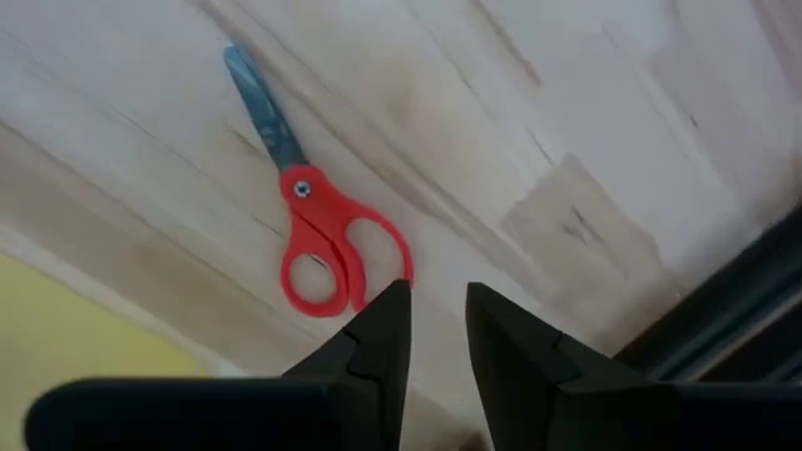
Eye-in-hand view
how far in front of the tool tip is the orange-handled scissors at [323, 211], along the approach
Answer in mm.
65 millimeters.
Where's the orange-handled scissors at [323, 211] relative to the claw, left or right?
Left.
